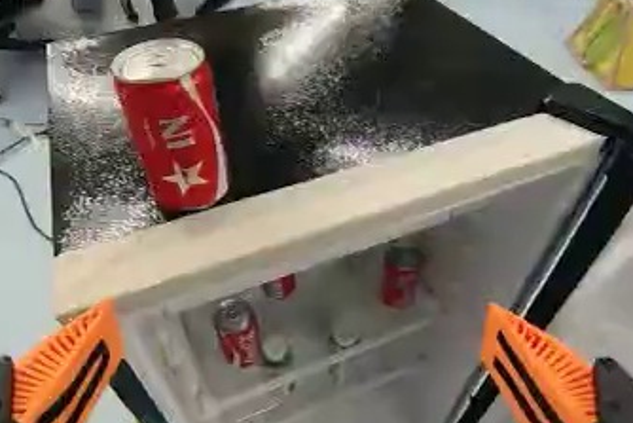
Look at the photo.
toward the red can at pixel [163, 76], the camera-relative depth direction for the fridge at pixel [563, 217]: closer
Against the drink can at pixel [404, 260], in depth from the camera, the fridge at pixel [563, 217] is closer.
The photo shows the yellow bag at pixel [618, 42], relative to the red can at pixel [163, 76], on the right.
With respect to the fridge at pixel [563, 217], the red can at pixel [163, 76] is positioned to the left in the frame.
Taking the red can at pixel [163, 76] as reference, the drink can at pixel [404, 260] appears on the right side in the photo.
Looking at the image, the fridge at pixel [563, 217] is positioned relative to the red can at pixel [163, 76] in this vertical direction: down.
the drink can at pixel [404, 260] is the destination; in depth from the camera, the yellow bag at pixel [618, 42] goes closer
